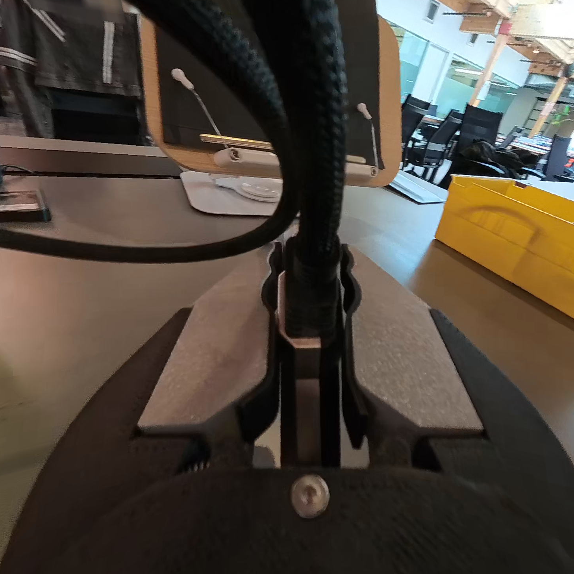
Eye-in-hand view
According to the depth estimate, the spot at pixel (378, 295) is 97 millimetres from the camera.
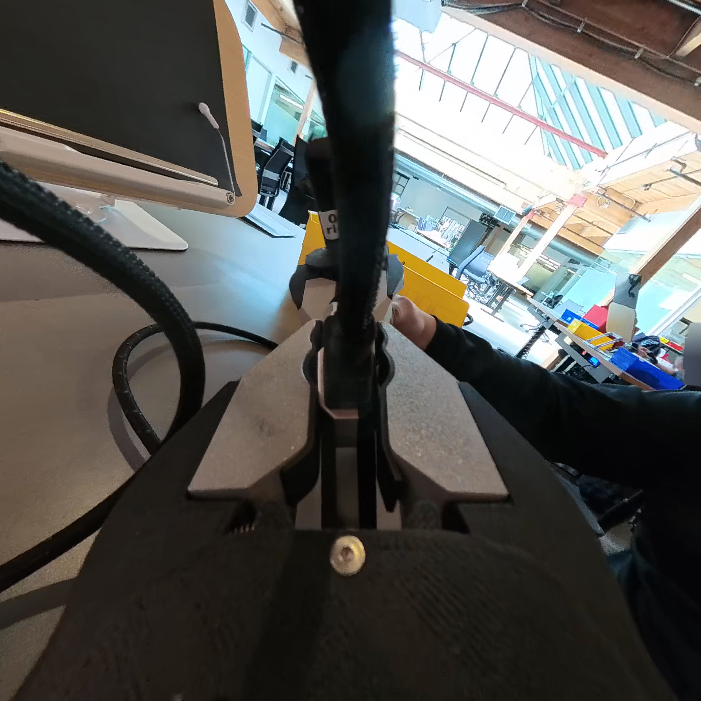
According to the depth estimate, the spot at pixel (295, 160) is 2049 millimetres from the camera.
